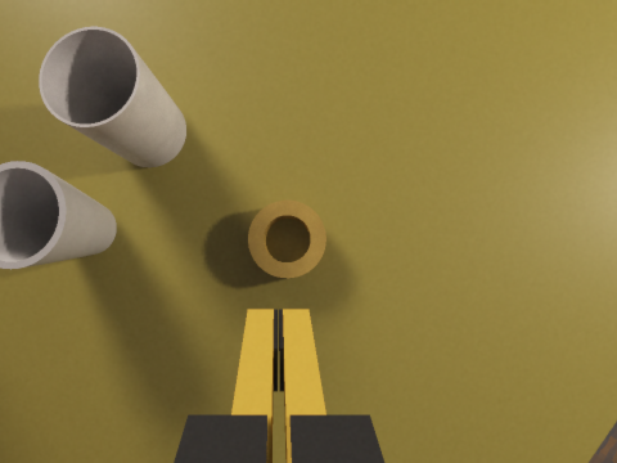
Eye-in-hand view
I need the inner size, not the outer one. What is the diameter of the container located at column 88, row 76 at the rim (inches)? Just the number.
2.1

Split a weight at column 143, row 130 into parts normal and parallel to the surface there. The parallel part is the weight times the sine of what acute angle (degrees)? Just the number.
89

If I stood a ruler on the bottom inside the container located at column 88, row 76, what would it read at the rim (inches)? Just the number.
3.3

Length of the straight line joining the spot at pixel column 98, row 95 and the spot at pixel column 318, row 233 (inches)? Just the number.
6.9

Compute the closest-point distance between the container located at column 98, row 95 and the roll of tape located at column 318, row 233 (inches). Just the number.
3.1

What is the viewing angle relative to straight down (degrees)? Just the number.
6

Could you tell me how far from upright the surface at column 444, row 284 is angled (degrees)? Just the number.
90

